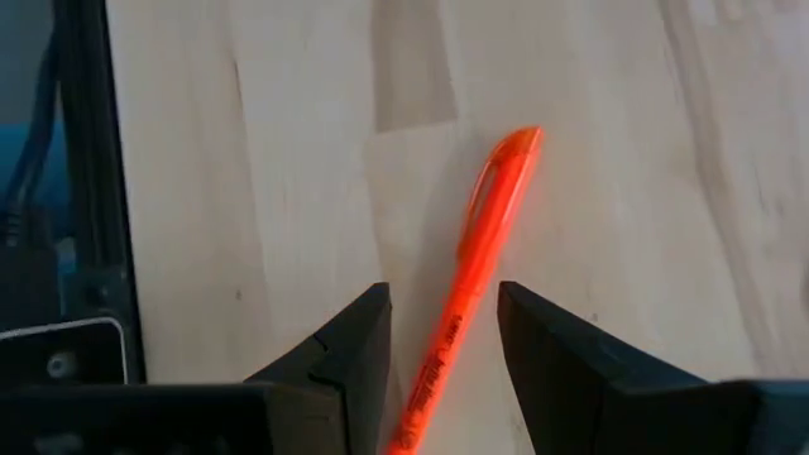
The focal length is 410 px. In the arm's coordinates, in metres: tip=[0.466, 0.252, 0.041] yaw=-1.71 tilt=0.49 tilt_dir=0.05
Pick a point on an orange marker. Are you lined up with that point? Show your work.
Orange marker: at (515, 156)
Where the gripper would land: (452, 294)
Error right in the image ≈ 0.023 m
Error up in the image ≈ 0.050 m
Image right, in the arm's axes = (cos(yaw), sin(yaw)) = (cos(-1.71), sin(-1.71)) = (-0.139, -0.990)
Image up, in the arm's axes = (-sin(yaw), cos(yaw)) = (0.990, -0.139)
Move = error right × image right + error up × image up = 0.023 × (-0.139, -0.990) + 0.050 × (0.990, -0.139) = (0.046, -0.030) m
New position = tip + move = (0.466, 0.252) + (0.046, -0.030) = (0.512, 0.222) m
Distance to move = √(0.046² + (-0.030)²) = 0.055 m
Lined up (within 0.02 m)? 0.055 ≥ 0.02, so no
